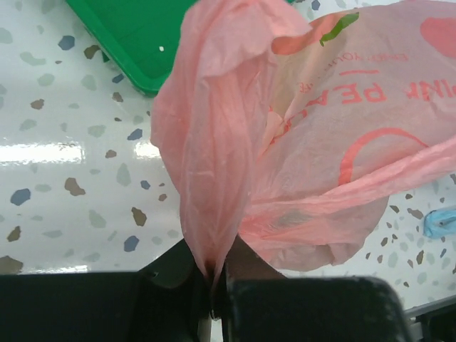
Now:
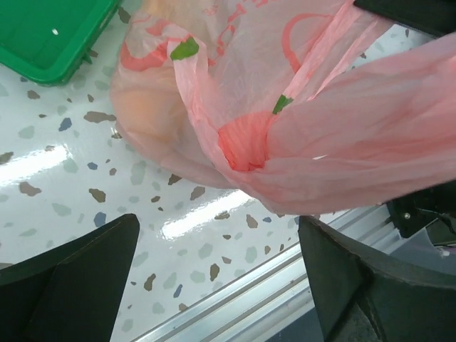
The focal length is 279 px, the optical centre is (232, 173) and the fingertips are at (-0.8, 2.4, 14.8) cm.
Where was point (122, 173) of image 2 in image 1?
[170, 202]
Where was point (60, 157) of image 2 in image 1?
[117, 165]
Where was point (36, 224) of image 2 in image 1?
[65, 226]
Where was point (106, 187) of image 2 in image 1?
[150, 211]
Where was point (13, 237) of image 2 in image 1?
[35, 233]
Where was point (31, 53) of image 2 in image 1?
[136, 58]
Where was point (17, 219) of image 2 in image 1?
[48, 214]
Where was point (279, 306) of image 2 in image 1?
out of view
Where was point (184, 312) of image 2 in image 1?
out of view
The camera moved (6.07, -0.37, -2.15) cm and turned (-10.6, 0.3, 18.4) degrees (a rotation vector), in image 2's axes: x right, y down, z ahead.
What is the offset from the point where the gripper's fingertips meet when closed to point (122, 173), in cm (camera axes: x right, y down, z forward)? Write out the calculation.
Same point in image 1: (170, 202)
Lens distortion: small
With the camera's turn undone = (170, 202) rotated by (10.6, -0.3, -18.4) degrees = (173, 169)
Parallax in x = 173 − 122 = 51 px
Pixels from centre = 173 − 232 = -59 px
Depth = (focal length × move right − pixels from centre × move ahead) ÷ parallax = (279 × 6.07 − (-59) × (-2.15)) ÷ 51 = (1693.53 − 126.85) ÷ 51 = 1566.68 ÷ 51 = 30.7 cm
Right of the camera = (x − centre x) × depth ÷ focal length = (122 − 232) × 30.7 ÷ 279 = -12.1 cm
Down from the camera = (y − centre y) × depth ÷ focal length = (173 − 173) × 30.7 ÷ 279 = 0.0 cm
From the fingertips = (right, down, depth) − fingertips = (-12.1, 0.0, 30.7) − (-0.8, 2.4, 14.8) = (-11.3, -2.4, 15.9) cm
Between the fingers? no
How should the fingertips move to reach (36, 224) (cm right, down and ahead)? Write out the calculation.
Same point in image 1: (65, 226)
Lens distortion: small
With the camera's turn undone = (65, 226) rotated by (10.6, -0.3, -18.4) degrees = (85, 223)
Parallax in x = 85 − 36 = 49 px
Pixels from centre = 85 − 232 = -147 px
Depth = (focal length × move right − pixels from centre × move ahead) ÷ parallax = (279 × 6.07 − (-147) × (-2.15)) ÷ 49 = (1693.53 − 316.05) ÷ 49 = 1377.48 ÷ 49 = 28.1 cm
Right of the camera ≈ -20.1 cm
Down from the camera ≈ 5.2 cm
From the fingertips = (right, down, depth) − fingertips = (-20.1, 5.2, 28.1) − (-0.8, 2.4, 14.8) = (-19.3, 2.8, 13.3) cm
Between the fingers? no
